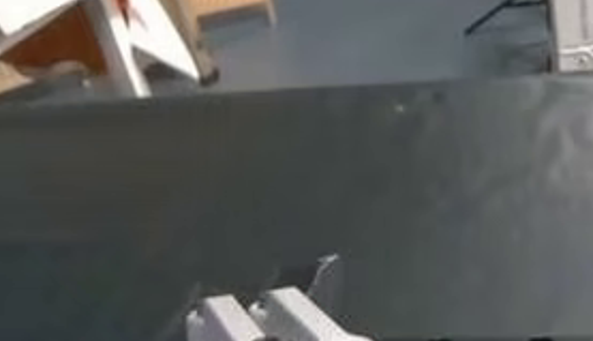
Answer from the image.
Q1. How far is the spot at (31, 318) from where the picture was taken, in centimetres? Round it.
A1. ~49 centimetres

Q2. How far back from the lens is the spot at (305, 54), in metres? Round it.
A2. ~2.60 metres

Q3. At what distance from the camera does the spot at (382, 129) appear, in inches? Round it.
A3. ~22 inches

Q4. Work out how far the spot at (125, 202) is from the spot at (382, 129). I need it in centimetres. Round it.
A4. ~20 centimetres

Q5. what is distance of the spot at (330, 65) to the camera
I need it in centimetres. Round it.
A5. ~249 centimetres

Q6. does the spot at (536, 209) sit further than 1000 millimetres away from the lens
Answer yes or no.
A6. no

